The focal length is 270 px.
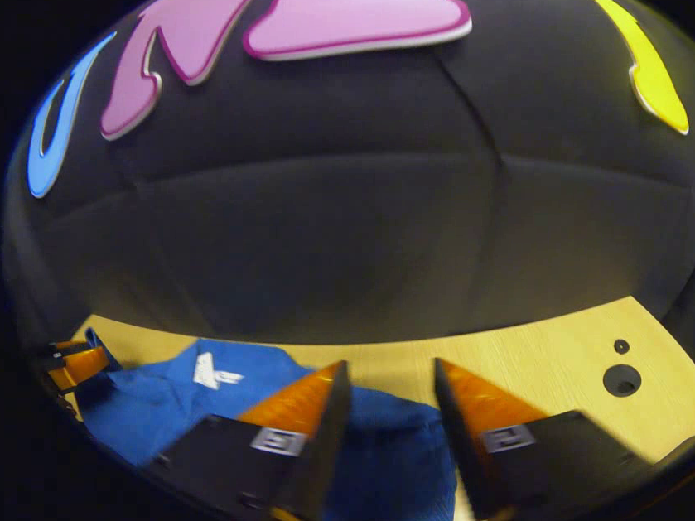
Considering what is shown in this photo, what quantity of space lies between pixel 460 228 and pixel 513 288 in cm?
10.9

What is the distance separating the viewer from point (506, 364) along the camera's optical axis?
22.4 cm

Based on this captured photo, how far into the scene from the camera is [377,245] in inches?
8.53

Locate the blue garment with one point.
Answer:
(148, 407)

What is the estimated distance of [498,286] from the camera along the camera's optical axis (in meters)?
0.23

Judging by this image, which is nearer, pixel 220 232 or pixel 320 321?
pixel 220 232

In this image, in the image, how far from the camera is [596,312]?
9.41 inches

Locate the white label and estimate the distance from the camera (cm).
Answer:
(213,373), 26.2 cm

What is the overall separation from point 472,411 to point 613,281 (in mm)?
332

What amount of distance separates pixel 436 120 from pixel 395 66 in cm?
5.2

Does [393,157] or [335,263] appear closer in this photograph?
[393,157]

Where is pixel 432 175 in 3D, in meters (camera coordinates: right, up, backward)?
(0.059, 0.070, -0.173)

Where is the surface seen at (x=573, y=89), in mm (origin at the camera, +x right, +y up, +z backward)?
(167, 154, -102)

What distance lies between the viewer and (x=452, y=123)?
147mm

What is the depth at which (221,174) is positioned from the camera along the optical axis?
0.19 metres

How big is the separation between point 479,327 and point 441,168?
21.7 centimetres

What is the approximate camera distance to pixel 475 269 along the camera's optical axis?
0.22m

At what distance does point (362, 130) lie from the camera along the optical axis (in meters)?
0.16

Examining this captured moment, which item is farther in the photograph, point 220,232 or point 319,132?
point 220,232
